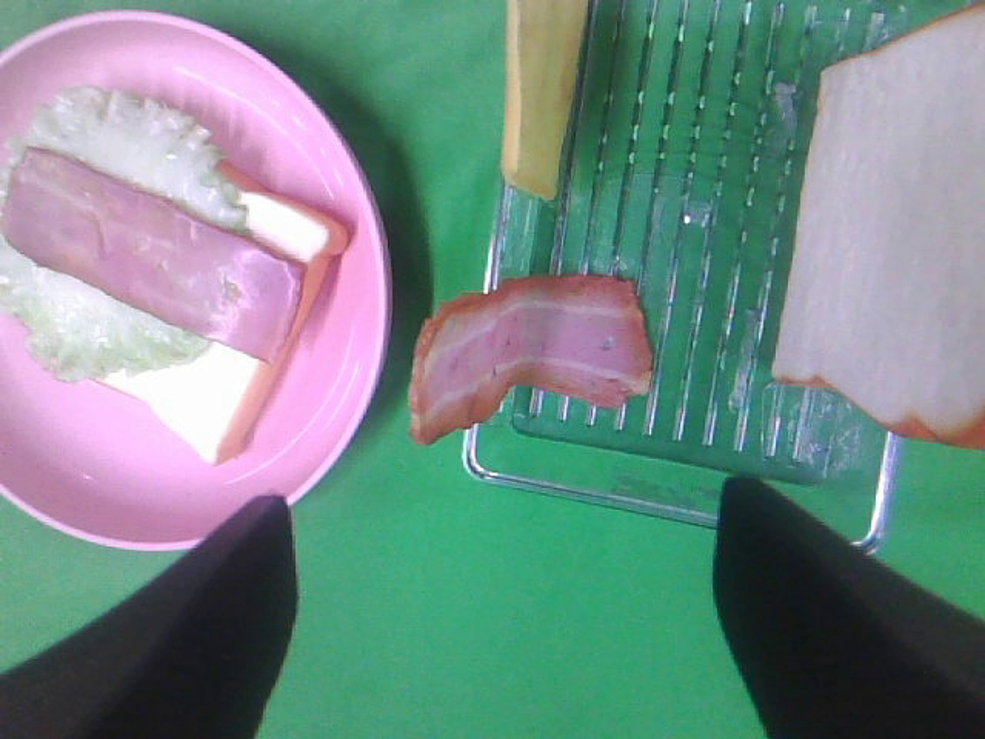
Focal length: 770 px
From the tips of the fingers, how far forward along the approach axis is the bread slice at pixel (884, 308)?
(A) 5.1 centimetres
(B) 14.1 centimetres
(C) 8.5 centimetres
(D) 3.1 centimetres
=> (C)
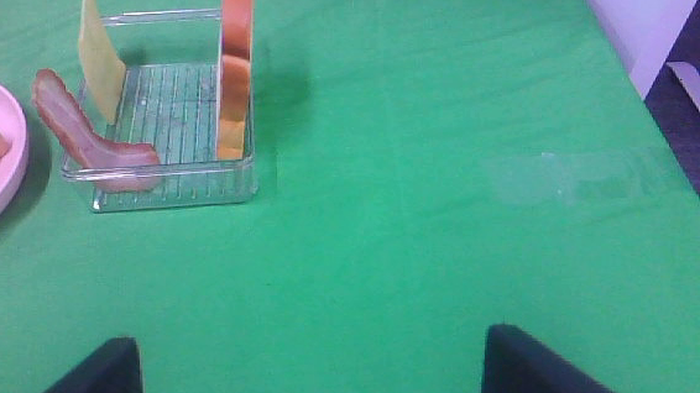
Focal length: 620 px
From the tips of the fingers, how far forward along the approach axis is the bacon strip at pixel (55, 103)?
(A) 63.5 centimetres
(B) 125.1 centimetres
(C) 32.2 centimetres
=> (C)
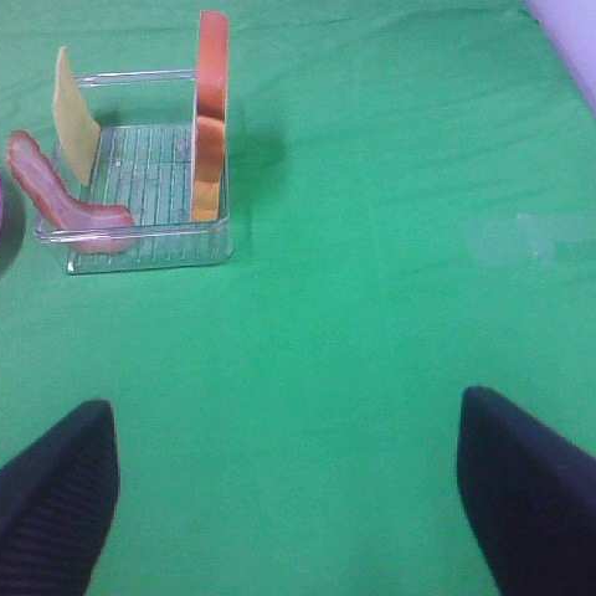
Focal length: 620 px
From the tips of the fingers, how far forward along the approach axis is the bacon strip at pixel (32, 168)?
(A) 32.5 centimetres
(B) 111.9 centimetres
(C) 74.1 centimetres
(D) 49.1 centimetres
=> (A)
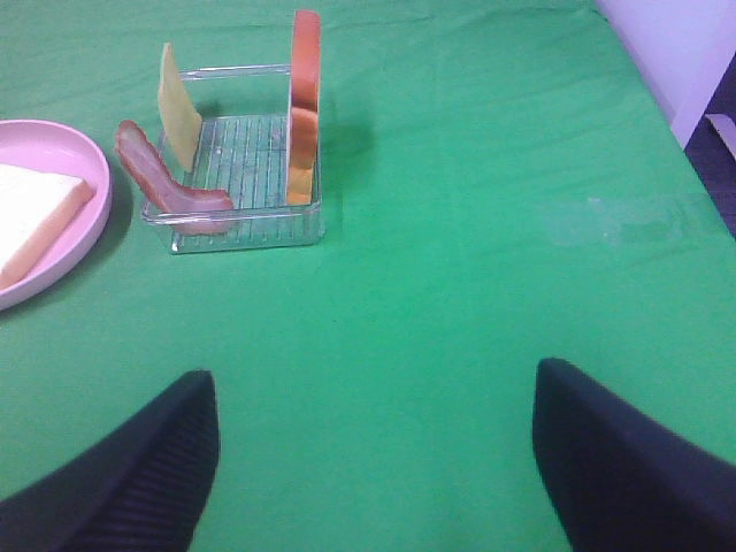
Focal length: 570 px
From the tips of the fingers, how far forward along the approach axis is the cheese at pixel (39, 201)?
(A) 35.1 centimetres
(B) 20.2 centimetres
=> (A)
